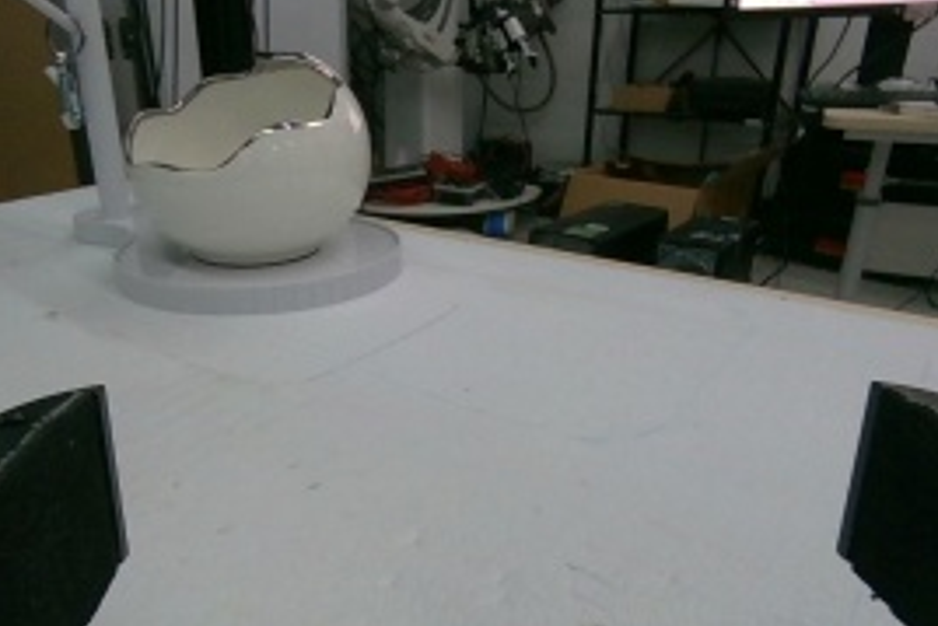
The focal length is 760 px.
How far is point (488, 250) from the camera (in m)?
0.48
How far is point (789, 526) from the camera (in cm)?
22.1
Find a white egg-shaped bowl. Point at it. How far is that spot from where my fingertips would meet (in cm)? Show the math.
Where the fingertips would meet: pixel (458, 428), depth: about 11.2 cm
White egg-shaped bowl: pixel (246, 159), depth: about 36.7 cm
Forward = object depth - fingertip depth = 36.7 - 11.2 = 25.5 cm
Right of the fingertips: about -8.2 cm
Down from the fingertips: about -11.5 cm
Straight-line distance = sqrt(forward^2 + right^2 + down^2) = sqrt(25.5^2 + (-8.2)^2 + (-11.5)^2) = 29.2 cm
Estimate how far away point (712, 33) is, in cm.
282.6
